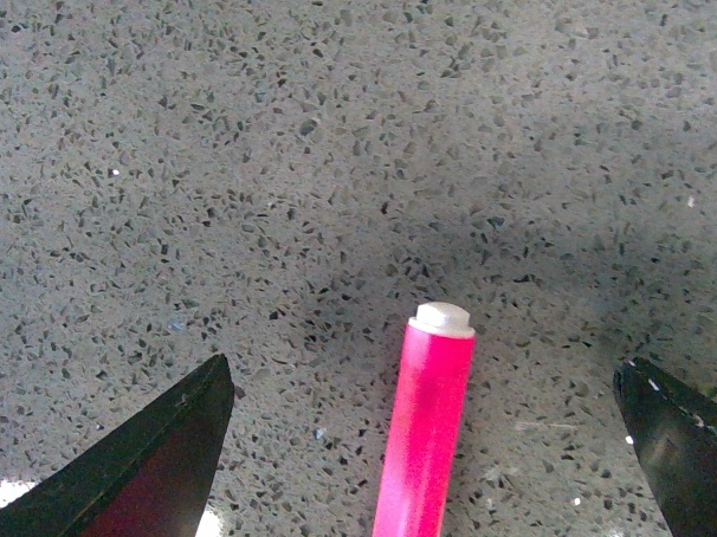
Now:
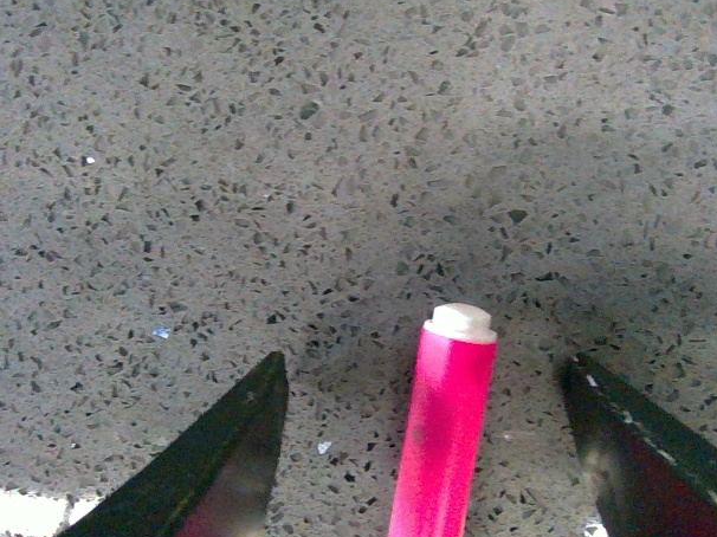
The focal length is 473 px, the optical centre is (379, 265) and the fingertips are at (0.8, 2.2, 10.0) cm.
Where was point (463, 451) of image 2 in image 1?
[441, 438]
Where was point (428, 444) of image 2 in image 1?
[410, 430]
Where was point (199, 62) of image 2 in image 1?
[211, 84]
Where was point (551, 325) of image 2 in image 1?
[528, 324]
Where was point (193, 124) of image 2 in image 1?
[205, 140]
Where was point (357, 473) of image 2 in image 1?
[350, 457]
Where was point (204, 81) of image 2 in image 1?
[215, 101]
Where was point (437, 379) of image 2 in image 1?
[418, 371]
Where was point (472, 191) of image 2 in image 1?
[455, 199]
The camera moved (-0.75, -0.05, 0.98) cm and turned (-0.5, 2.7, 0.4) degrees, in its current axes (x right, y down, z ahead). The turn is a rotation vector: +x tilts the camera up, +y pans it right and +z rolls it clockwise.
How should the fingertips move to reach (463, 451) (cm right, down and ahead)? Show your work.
In image 1: (441, 438)
Lens distortion: small
Without the rotation = (441, 438) rotated by (0.5, -2.7, -0.4) degrees = (419, 432)
Shift in x = 419 - 463 = -44 px
Pixels from centre = 419 - 379 = 40 px
Depth = (focal length × move right - pixels from centre × move ahead) / shift = (473 × (-0.75) - 40 × 0.98) / (-44) = (-354.75 - 39.2) / (-44) = -393.95 / (-44) = 9.0 cm
Right of the camera = (x - centre x) × depth / focal length = (463 - 379) × 9.0 / 473 = 1.6 cm
Down from the camera = (y - centre y) × depth / focal length = (451 - 265) × 9.0 / 473 = 3.5 cm
From the fingertips = (right, down, depth) - fingertips = (1.6, 3.5, 9.0) - (0.8, 2.2, 10.0) = (0.8, 1.3, -1.0) cm
Between the fingers? yes
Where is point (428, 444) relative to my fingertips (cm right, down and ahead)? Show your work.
In image 1: (410, 430)
Lens distortion: small
Without the rotation = (410, 430) rotated by (0.5, -2.7, -0.4) degrees = (389, 425)
Shift in x = 389 - 428 = -39 px
Pixels from centre = 389 - 379 = 10 px
Depth = (focal length × move right - pixels from centre × move ahead) / shift = (473 × (-0.75) - 10 × 0.98) / (-39) = (-354.75 - 9.8) / (-39) = -364.55 / (-39) = 9.3 cm
Right of the camera = (x - centre x) × depth / focal length = (428 - 379) × 9.3 / 473 = 1.0 cm
Down from the camera = (y - centre y) × depth / focal length = (444 - 265) × 9.3 / 473 = 3.5 cm
From the fingertips = (right, down, depth) - fingertips = (1.0, 3.5, 9.3) - (0.8, 2.2, 10.0) = (0.2, 1.3, -0.7) cm
Between the fingers? yes
